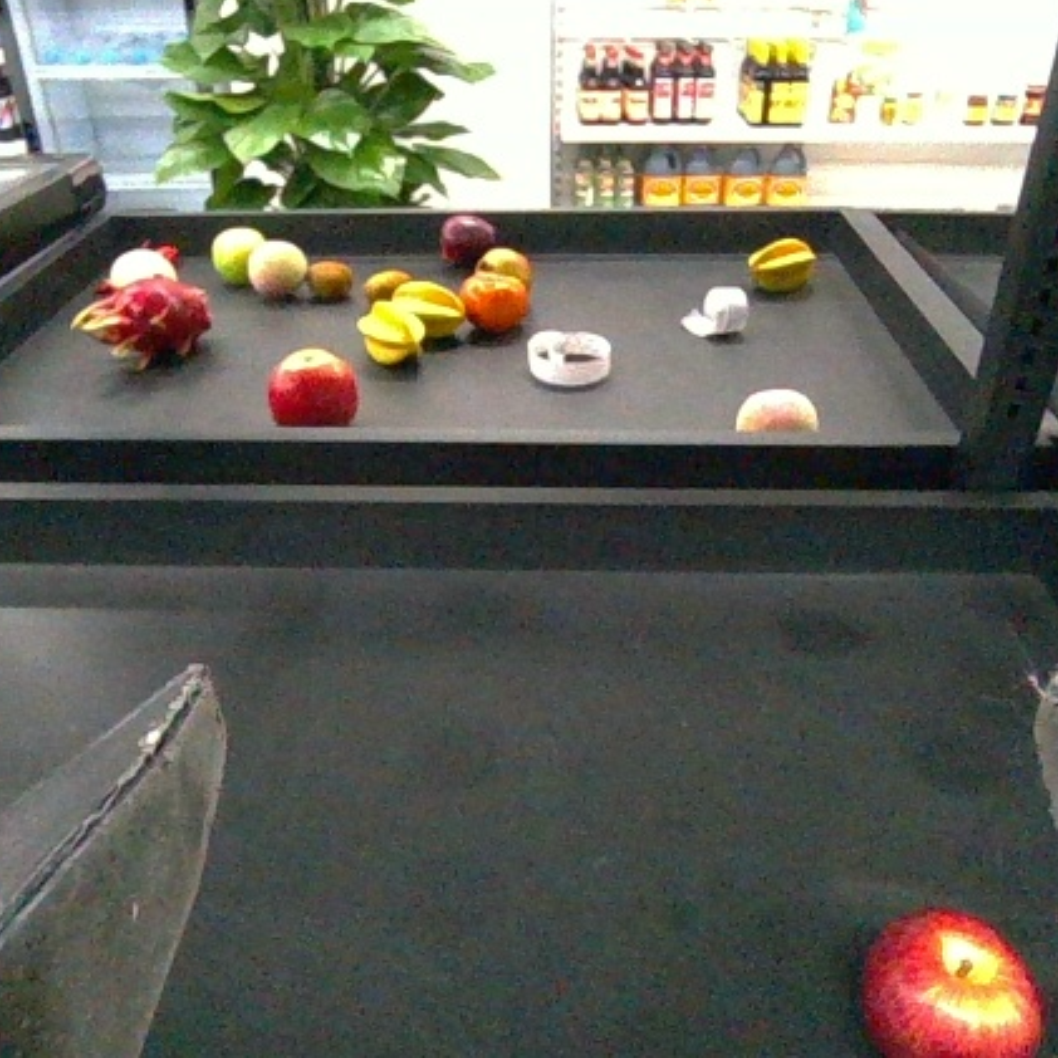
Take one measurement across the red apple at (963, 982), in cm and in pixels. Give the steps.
Real span ≈ 7.8 cm
Endpoints: (863, 982), (1034, 982)
Apparent span = 1034 - 863 = 171 px
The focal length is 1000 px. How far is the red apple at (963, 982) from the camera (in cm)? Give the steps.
Distance = focal length × real span / apparent span = 1000 × 7.8 / 171 = 45.6 cm
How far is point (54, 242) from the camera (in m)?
1.397
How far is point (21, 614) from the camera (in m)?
0.800
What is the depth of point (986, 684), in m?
0.732
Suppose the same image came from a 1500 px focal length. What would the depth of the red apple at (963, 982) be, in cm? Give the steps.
Distance = focal length × real span / apparent span = 1500 × 7.8 / 171 = 68.4 cm
